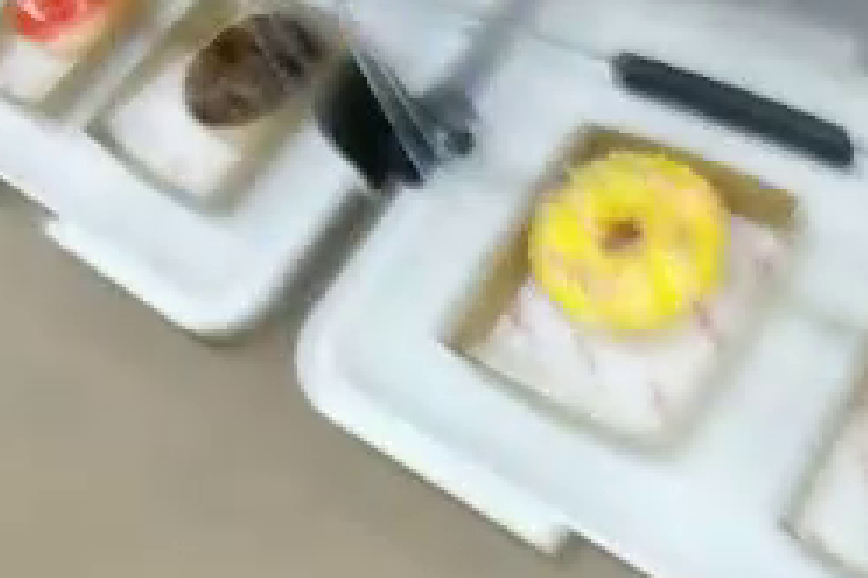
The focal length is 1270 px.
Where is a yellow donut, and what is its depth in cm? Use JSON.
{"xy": [631, 243], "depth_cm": 60.7}
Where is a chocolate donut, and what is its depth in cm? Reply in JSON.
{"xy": [257, 61], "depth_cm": 75.0}
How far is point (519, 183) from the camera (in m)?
0.664
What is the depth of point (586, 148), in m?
0.639
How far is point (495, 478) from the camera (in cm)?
58.3
